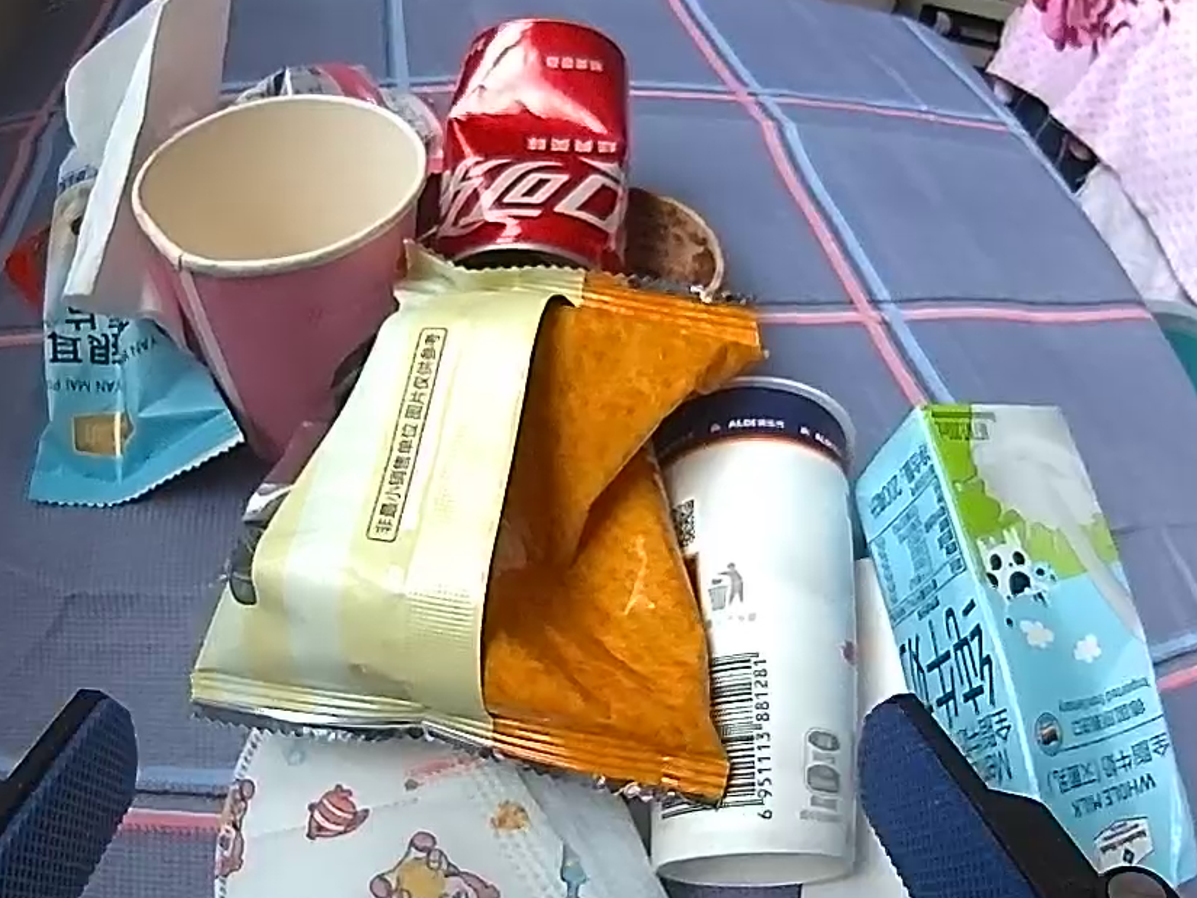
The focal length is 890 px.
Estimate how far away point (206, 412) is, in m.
0.23
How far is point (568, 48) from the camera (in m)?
0.27
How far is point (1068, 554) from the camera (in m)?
0.17
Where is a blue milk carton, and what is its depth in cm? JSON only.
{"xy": [990, 540], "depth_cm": 17.0}
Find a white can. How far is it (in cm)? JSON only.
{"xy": [755, 454], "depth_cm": 19.8}
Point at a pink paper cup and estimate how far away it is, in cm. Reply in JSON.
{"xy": [280, 206], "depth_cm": 23.8}
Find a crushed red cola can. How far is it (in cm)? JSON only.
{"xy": [537, 128], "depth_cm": 26.3}
